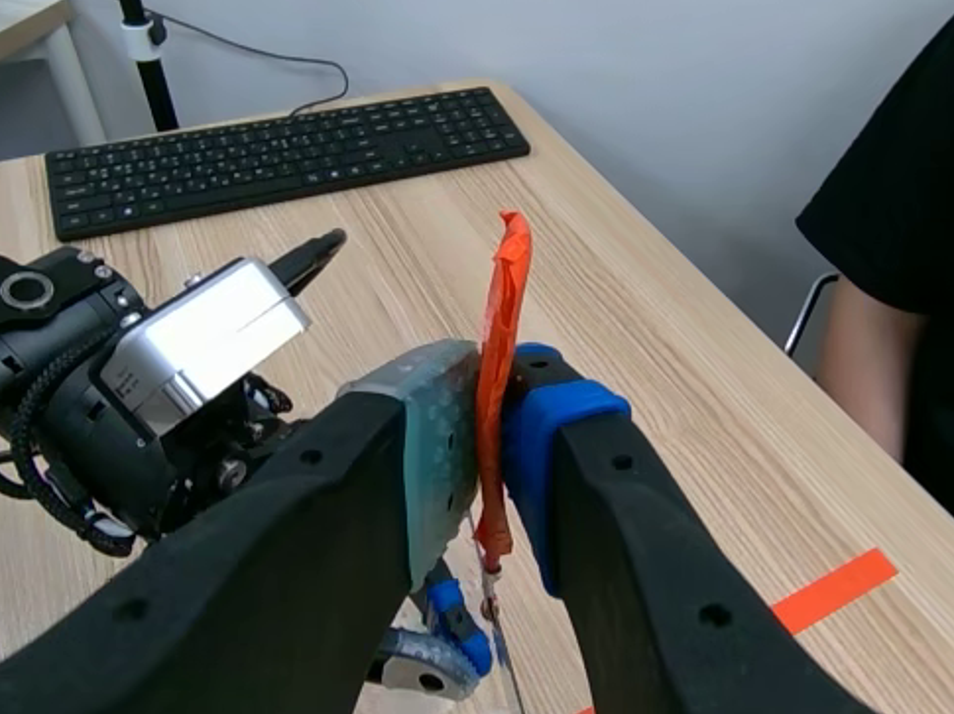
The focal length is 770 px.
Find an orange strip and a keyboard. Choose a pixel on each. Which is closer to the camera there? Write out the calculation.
Orange strip: pixel (856, 577), depth: about 46.5 cm
Keyboard: pixel (152, 181), depth: about 65.3 cm
Compare the depths: 46.5 < 65.3
Closer to the camera: orange strip
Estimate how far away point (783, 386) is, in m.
0.573
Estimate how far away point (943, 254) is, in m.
0.626
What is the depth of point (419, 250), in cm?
64.7
